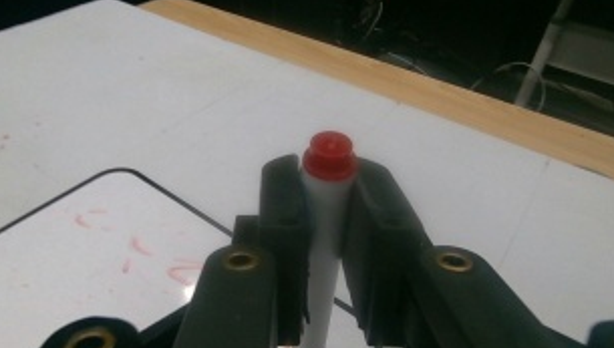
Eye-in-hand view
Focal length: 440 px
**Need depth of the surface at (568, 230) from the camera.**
0.268 meters

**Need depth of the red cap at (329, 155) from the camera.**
0.090 meters

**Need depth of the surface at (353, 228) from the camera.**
0.091 meters

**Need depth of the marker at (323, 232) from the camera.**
0.096 meters

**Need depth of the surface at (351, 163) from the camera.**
0.093 meters

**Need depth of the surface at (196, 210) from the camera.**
0.255 meters

